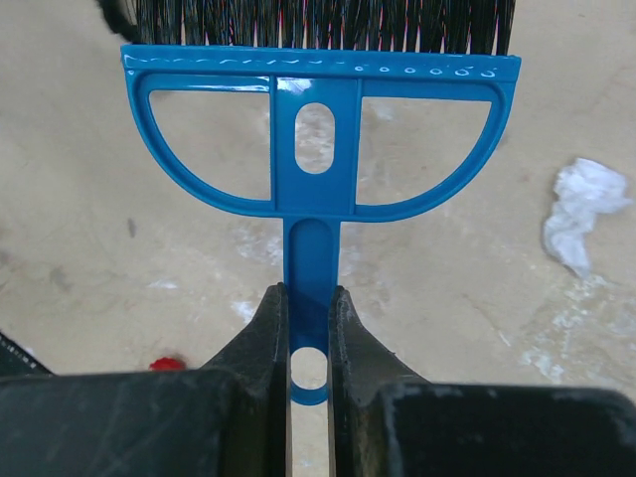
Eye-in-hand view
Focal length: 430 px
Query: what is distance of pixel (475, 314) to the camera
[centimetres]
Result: 28.4 cm
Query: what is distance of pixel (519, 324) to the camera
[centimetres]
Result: 28.0 cm
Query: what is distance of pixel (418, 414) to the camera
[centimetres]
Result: 3.3 cm
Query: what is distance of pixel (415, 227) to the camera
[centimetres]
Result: 29.0 cm
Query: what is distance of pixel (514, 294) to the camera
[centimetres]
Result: 27.9 cm
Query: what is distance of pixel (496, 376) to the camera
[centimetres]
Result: 28.3 cm
